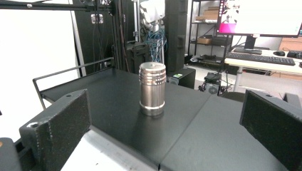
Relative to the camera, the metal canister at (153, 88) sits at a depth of twenty-three centimetres.
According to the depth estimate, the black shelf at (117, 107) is twenty-eight centimetres from the camera.
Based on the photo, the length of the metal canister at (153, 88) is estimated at nine centimetres.
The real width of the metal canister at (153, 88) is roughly four centimetres.
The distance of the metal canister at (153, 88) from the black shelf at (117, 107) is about nine centimetres.
